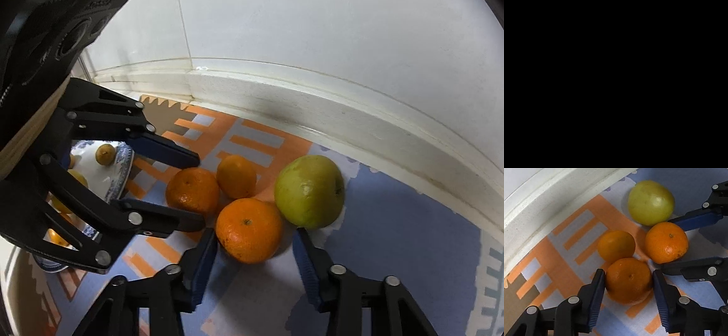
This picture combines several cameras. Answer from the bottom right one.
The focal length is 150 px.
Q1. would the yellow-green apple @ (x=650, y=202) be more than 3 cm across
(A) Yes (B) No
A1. A

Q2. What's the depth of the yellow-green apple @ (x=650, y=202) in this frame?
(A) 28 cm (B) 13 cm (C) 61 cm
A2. B

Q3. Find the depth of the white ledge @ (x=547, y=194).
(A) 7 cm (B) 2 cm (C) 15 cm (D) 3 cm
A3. C

